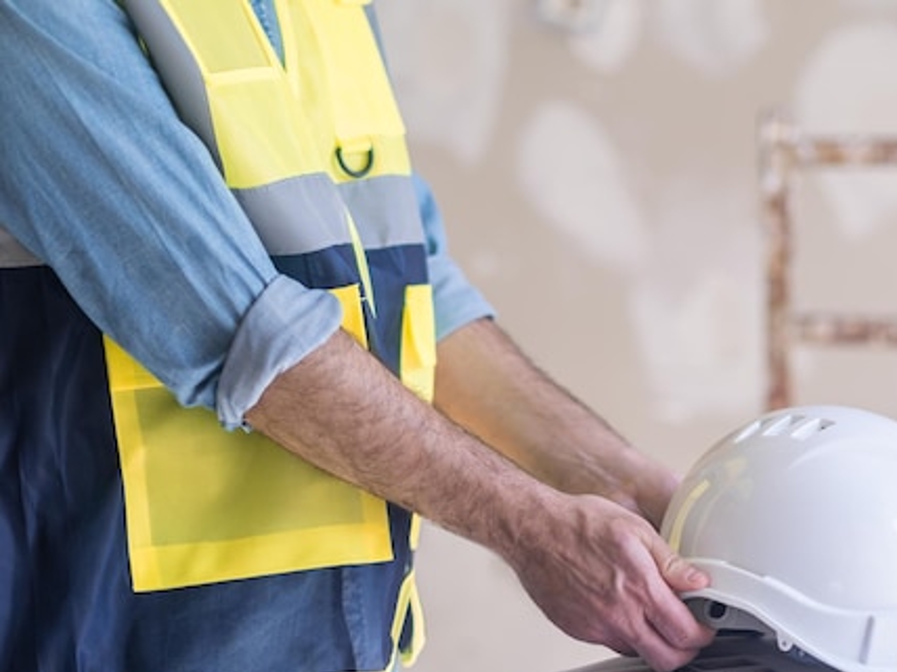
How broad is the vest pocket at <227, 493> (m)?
About 0.20 m

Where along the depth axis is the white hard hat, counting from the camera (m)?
About 1.63 m

